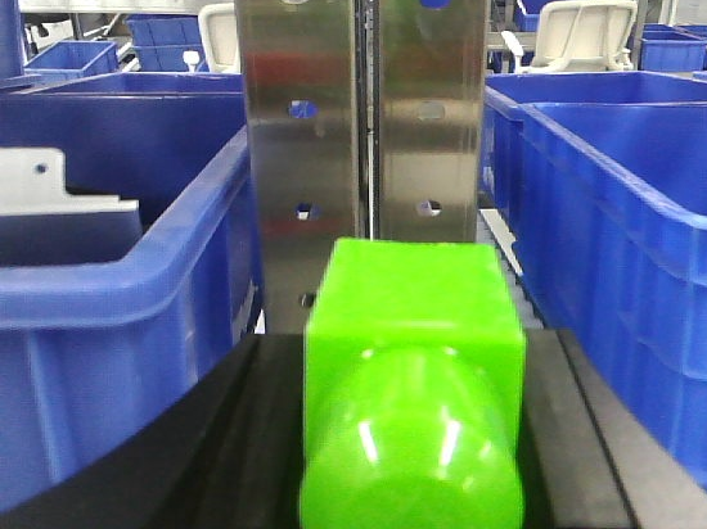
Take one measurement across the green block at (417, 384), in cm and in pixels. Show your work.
Physical size ≈ 3.0 cm
Edges: (304, 383), (522, 385)
Apparent size = √((522 − 304)² + (385 − 383)²) = 218 px
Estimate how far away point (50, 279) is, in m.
0.197
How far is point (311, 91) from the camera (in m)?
0.264
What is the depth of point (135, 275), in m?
0.202
